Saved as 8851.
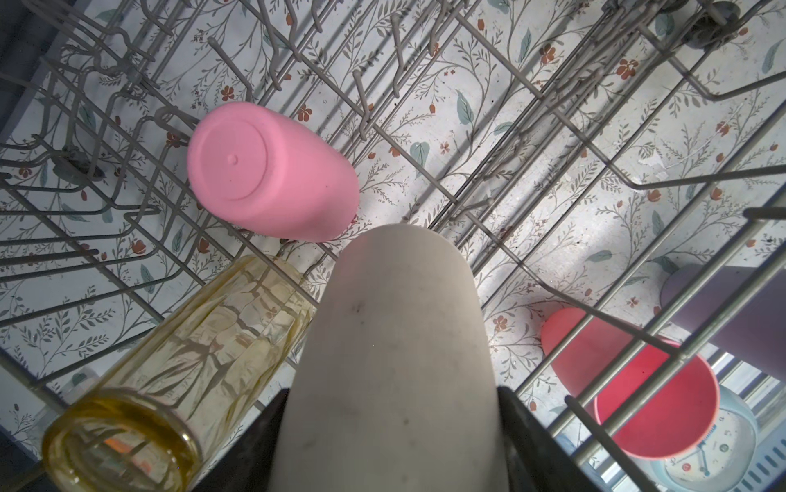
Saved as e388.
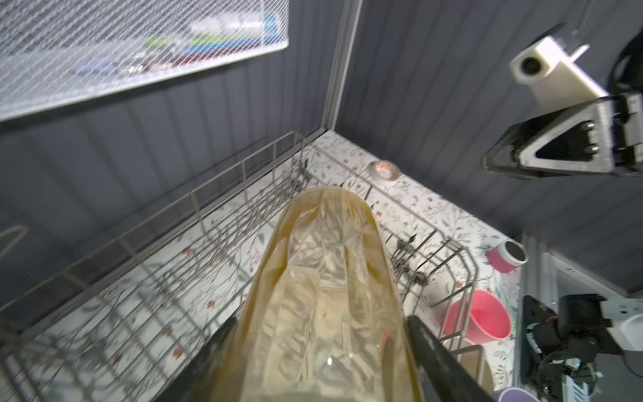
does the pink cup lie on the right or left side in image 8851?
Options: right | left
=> left
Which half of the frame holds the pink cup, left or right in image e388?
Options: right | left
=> right
